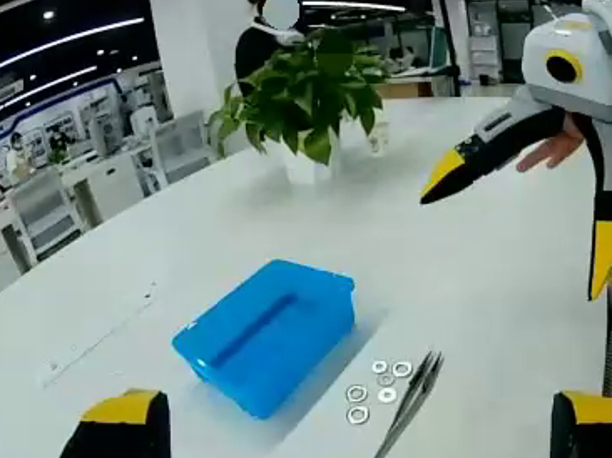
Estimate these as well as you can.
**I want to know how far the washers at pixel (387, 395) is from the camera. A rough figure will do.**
0.28 meters

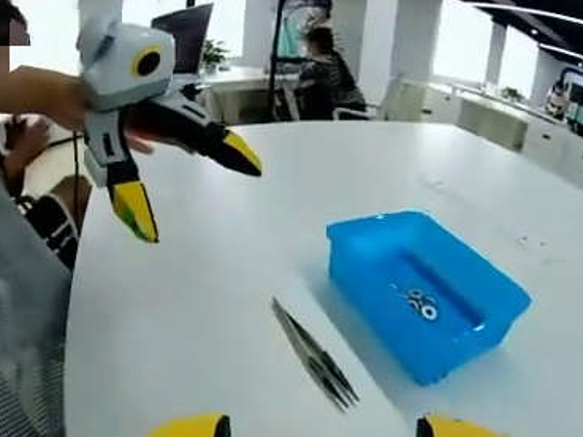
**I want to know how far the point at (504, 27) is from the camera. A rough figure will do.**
4.51 meters

